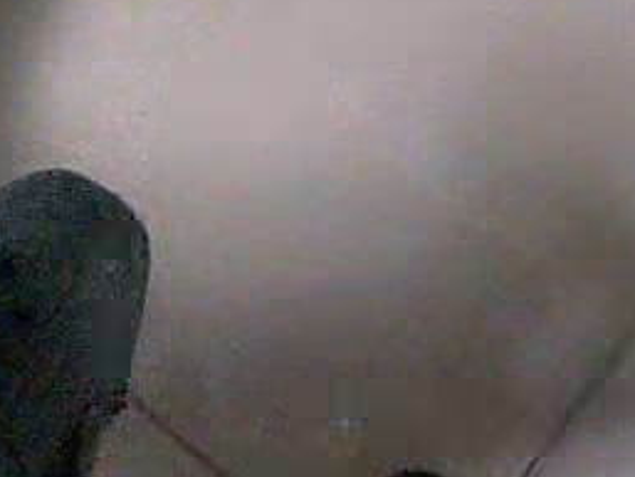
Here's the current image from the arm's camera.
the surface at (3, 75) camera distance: 72.2 centimetres.
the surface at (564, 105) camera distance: 63.1 centimetres.
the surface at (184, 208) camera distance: 67.6 centimetres.
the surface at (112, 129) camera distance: 69.4 centimetres.
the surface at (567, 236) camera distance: 62.3 centimetres.
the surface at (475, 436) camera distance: 62.4 centimetres.
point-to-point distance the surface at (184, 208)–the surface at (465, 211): 18.7 centimetres.
